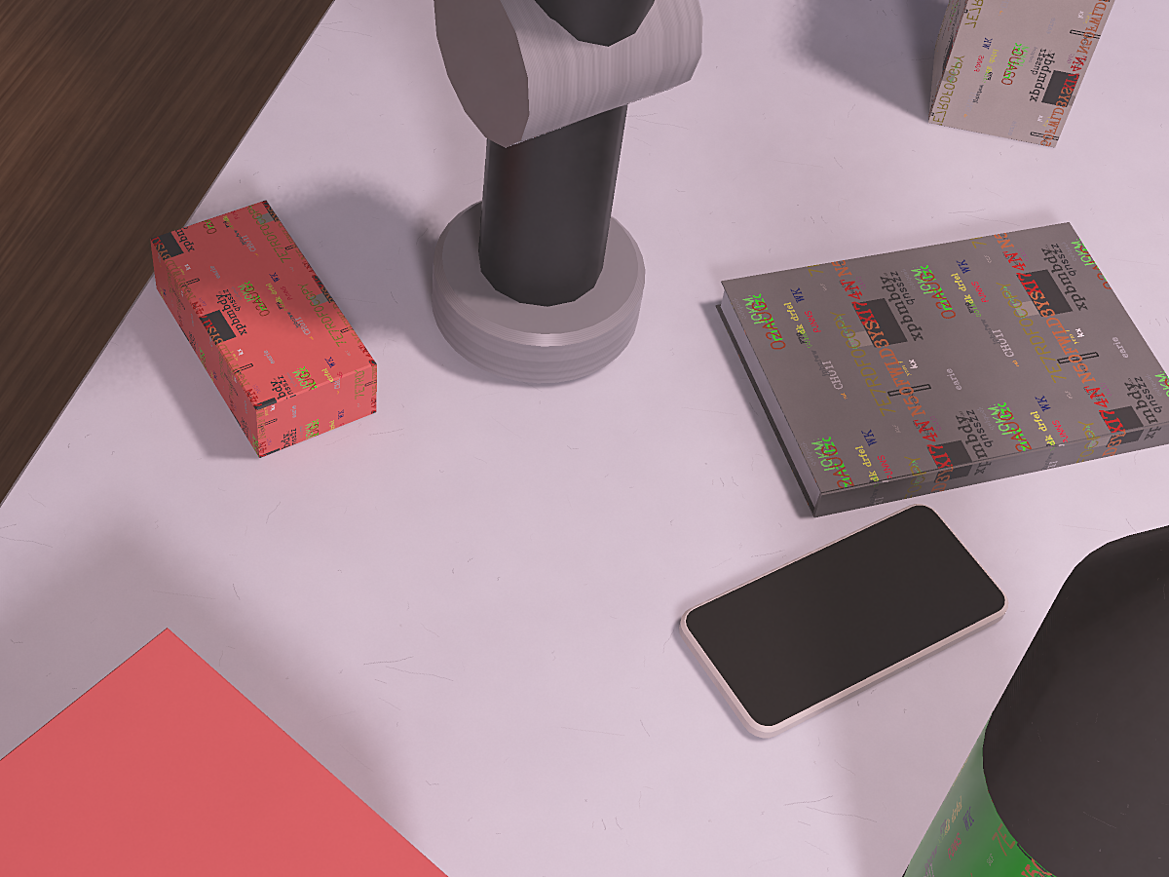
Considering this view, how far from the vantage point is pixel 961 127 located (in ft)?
3.34

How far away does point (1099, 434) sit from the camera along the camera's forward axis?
86.8cm

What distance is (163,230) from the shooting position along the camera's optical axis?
2.16 m

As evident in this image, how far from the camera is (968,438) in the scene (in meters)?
0.86

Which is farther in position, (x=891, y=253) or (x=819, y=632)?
(x=891, y=253)

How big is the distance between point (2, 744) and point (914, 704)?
1.246 feet

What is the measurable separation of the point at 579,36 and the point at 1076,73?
14.40 inches

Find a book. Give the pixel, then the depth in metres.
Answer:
[945,366], 0.884 metres

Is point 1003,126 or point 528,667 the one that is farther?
point 1003,126

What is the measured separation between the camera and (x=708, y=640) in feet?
2.58

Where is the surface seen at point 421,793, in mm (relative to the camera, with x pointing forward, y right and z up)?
(739, -66, -144)

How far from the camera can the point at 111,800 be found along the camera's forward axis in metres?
0.63

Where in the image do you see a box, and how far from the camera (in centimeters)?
[264,327], 83.4 centimeters

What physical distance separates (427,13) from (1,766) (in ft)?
1.80

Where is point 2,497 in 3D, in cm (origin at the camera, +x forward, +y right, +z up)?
(190.4, -60.6, -6.1)

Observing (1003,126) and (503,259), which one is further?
(1003,126)

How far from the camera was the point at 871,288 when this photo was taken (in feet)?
2.99

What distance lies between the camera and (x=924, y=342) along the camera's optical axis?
2.929 ft

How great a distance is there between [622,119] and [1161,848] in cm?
39.7
